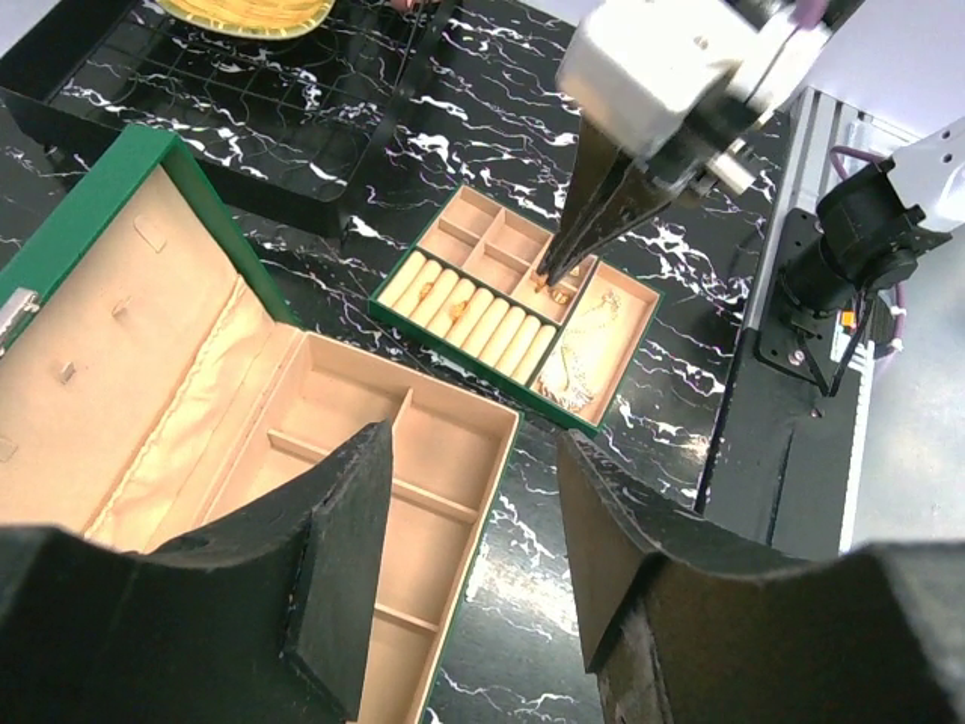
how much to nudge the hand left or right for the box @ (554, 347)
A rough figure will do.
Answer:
Right 58 mm
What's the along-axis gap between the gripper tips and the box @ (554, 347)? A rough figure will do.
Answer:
250 mm
